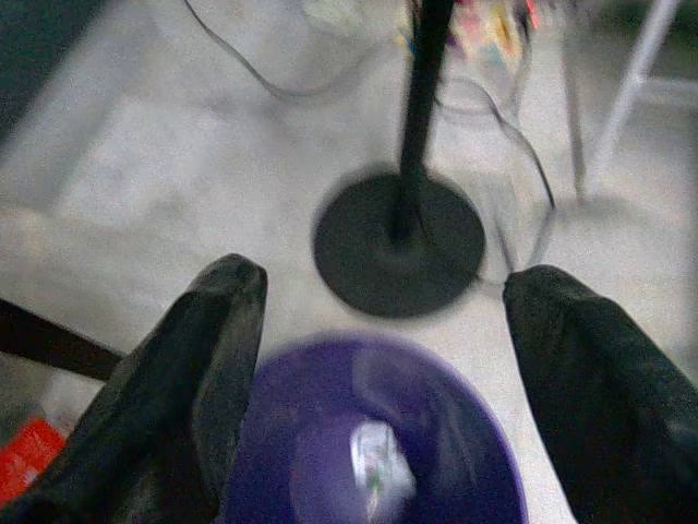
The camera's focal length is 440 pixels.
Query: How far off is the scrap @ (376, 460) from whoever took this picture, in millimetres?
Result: 598 millimetres
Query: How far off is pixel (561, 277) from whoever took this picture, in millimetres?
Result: 88 millimetres
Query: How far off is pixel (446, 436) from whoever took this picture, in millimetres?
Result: 467 millimetres
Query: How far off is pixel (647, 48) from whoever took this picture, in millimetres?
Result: 655 millimetres
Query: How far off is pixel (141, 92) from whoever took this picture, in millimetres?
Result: 884 millimetres
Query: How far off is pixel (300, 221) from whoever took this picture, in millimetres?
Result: 775 millimetres
